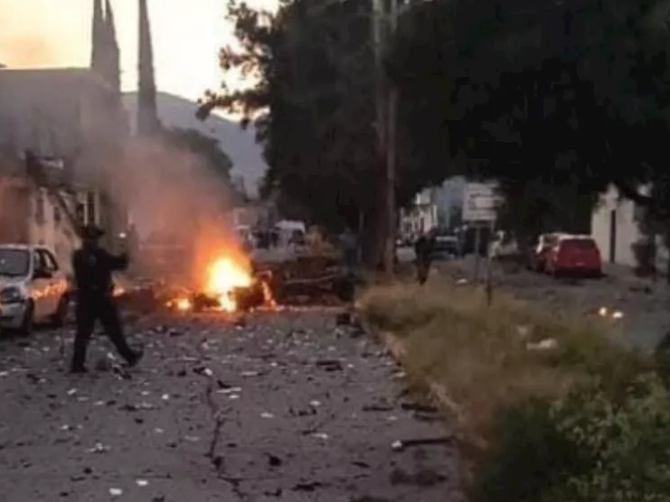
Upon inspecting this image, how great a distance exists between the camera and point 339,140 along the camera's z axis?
130 feet

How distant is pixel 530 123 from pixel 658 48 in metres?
1.65

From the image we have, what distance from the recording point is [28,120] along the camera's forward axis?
4556 centimetres

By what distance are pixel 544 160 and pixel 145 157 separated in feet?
135

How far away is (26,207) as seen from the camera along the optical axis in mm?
44572

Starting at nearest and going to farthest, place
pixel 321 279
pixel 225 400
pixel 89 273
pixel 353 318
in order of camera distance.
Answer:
pixel 225 400
pixel 89 273
pixel 353 318
pixel 321 279

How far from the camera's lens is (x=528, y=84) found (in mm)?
9706

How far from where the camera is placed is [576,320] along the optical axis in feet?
51.2

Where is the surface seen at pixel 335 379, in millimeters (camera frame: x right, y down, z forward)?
(10, 1575, 16486)

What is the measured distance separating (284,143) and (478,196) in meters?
23.4

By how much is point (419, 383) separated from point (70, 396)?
389 centimetres

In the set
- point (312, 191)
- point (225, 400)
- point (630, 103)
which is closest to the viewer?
point (630, 103)

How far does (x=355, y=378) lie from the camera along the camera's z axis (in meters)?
16.6

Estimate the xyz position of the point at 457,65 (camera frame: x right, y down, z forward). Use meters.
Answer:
(0.89, -1.35, 9.88)

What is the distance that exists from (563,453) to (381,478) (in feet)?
13.0

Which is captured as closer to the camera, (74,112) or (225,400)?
(225,400)

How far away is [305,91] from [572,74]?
103 ft

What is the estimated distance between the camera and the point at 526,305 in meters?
20.5

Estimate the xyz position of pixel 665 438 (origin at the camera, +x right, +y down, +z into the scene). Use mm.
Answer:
(1390, 793, 5734)

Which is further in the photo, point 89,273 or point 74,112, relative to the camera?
point 74,112

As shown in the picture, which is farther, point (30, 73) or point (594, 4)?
point (30, 73)

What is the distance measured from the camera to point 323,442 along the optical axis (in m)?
11.6

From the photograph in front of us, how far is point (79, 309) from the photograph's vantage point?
56.7 ft
